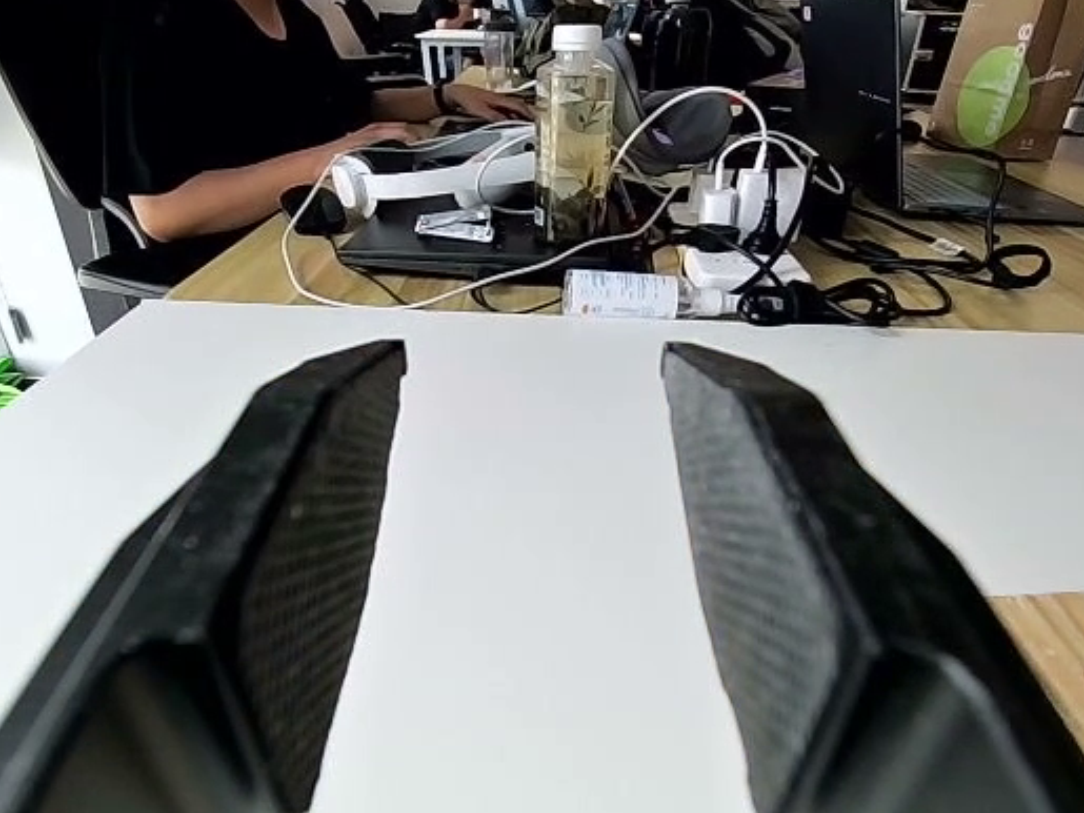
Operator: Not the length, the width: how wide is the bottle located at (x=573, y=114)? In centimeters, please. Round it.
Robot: I'd estimate 6 cm.
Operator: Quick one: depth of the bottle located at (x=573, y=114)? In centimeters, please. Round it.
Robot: Around 53 cm.
